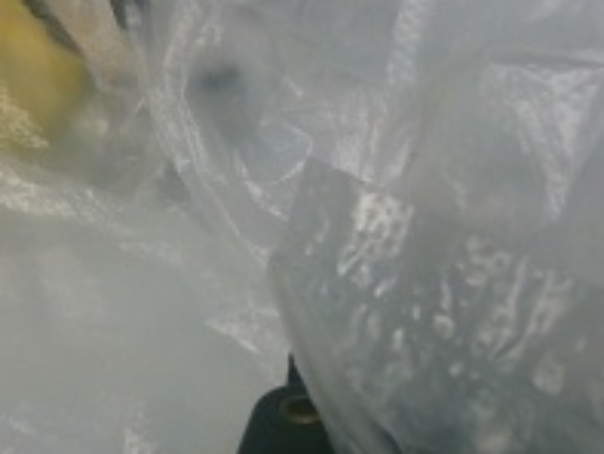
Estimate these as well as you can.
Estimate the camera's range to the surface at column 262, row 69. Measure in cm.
12.5 cm.
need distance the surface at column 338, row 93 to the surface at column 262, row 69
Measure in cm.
1.5 cm.
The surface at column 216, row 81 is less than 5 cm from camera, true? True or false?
False.
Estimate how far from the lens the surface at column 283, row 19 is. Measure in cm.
12.7 cm.
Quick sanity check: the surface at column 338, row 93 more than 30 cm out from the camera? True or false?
False.
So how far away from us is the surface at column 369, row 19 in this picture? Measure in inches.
5.0 in.
